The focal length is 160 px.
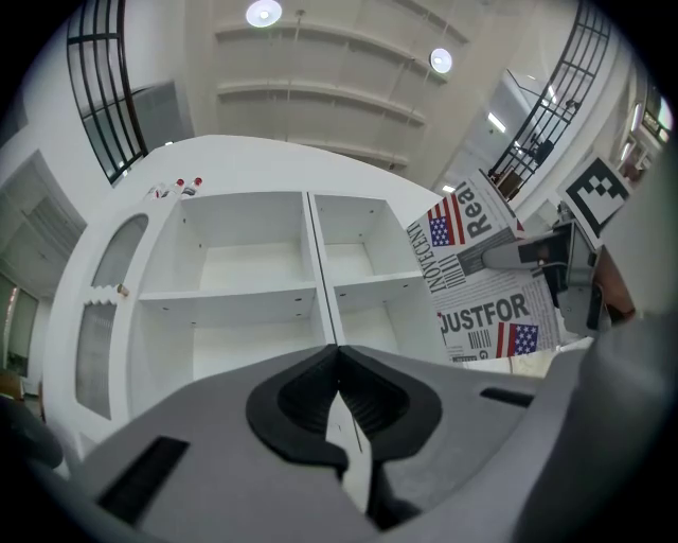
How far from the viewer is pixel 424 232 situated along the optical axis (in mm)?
253

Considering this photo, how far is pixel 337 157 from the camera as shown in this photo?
1.298 m

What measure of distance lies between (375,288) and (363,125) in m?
5.072

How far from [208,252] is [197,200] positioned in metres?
0.238

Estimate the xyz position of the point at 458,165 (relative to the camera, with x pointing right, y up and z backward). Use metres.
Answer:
(3.703, 3.214, -3.857)

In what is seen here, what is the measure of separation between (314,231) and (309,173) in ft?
2.868

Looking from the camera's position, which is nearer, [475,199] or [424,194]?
[475,199]

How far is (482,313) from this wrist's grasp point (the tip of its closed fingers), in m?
0.201

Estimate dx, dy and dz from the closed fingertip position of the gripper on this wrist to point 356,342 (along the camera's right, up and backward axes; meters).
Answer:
(0.048, -0.191, -0.396)

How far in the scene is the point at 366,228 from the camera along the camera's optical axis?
656 millimetres

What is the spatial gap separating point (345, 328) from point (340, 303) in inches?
5.31

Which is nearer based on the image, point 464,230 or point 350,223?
point 464,230

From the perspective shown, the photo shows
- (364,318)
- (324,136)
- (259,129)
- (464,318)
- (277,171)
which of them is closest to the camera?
(464,318)

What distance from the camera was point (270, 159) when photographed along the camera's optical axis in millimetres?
1048

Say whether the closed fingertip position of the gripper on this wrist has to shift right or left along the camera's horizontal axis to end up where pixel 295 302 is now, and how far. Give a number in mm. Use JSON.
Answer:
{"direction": "left", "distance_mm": 111}

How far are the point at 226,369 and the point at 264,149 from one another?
1603mm

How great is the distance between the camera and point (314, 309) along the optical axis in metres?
0.368

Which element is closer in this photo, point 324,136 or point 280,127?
point 280,127

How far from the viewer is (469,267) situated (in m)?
0.190

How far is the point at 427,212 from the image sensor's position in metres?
0.243

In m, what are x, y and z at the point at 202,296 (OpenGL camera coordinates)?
(-0.258, -0.052, -0.248)

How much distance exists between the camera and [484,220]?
6.60 inches

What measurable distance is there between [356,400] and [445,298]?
212mm

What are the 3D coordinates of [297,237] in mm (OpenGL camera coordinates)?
(-172, 128, -633)

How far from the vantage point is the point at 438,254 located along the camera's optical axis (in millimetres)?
233

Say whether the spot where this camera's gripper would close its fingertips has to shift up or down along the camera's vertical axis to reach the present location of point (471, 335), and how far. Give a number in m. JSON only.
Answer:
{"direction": "down", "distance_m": 0.045}

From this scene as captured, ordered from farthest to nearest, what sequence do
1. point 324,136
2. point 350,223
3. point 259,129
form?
point 324,136 → point 259,129 → point 350,223
